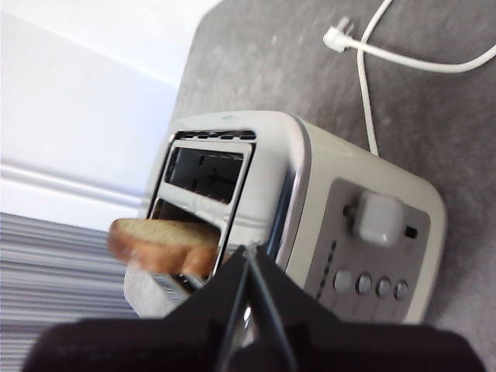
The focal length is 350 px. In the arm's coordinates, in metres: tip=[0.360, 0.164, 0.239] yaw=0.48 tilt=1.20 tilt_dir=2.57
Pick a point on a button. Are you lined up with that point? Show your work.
Button: pixel (363, 284)
Going straight down, the gripper lands at: (495, 326)
Gap right in the image ≈ -0.033 m
Gap up in the image ≈ 0.018 m
Image right, in the arm's axes = (cos(yaw), sin(yaw)) = (cos(0.48), sin(0.48)) = (0.887, 0.462)
Image up, in the arm's axes = (-sin(yaw), cos(yaw)) = (-0.462, 0.887)
Move = gap right × image right + gap up × image up = -0.033 × (0.887, 0.462) + 0.018 × (-0.462, 0.887) = (-0.038, 0.001) m
Target = tip + move = (0.360, 0.164) + (-0.038, 0.001) = (0.322, 0.165) m
Length of the move = √((-0.038)² + 0.001²) = 0.038 m
Lined up (within 0.02 m)? 0.038 ≥ 0.02, so no
